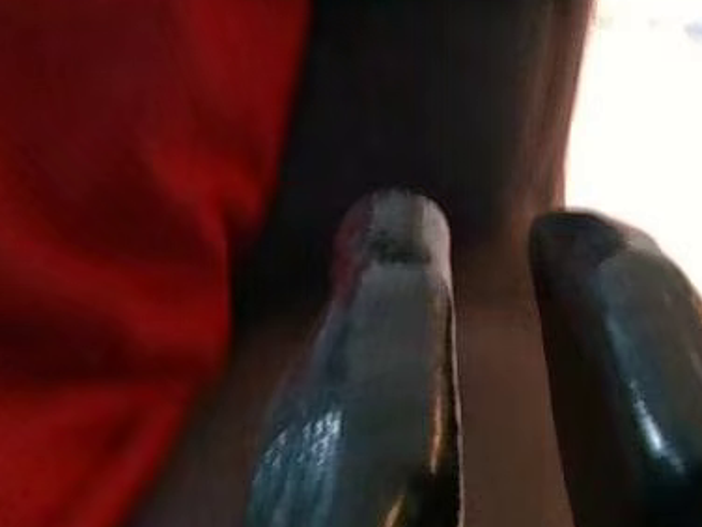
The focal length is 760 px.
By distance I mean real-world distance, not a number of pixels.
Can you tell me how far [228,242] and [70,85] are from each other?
12.2cm

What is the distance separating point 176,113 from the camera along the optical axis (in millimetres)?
407

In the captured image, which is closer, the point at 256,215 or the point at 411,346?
the point at 411,346

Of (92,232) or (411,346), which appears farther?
(92,232)

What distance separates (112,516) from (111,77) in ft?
0.728

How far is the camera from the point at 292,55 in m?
0.436

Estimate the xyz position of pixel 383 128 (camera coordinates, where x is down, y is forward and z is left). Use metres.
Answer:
(-0.080, 0.440, -0.020)

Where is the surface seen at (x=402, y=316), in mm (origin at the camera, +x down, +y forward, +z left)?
(5, 66, -5)

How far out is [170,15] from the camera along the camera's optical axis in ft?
1.305

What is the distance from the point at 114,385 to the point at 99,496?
60 mm

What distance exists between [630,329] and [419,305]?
0.018m

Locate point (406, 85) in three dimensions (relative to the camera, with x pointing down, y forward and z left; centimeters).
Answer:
(-10.3, 43.1, -3.2)

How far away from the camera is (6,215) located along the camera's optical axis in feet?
1.366

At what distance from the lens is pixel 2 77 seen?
1.348ft

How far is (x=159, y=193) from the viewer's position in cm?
41.1

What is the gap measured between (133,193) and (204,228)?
0.138 ft

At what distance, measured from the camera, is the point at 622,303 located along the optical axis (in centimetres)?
6.7

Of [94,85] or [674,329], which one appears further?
[94,85]

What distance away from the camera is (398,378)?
6.0 centimetres

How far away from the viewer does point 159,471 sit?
402mm

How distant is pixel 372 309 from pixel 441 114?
38.4 cm
